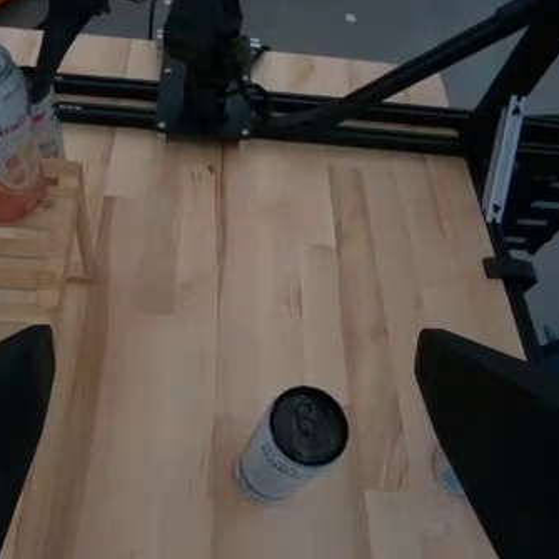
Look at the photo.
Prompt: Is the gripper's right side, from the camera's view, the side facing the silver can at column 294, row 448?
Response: yes

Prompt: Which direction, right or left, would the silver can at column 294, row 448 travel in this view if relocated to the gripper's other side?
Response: left

